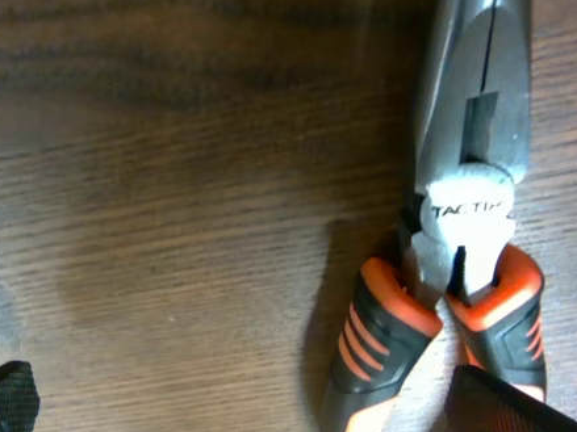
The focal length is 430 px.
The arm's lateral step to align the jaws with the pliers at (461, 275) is 43 mm to the right.
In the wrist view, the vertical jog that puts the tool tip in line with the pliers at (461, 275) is 29 mm up.
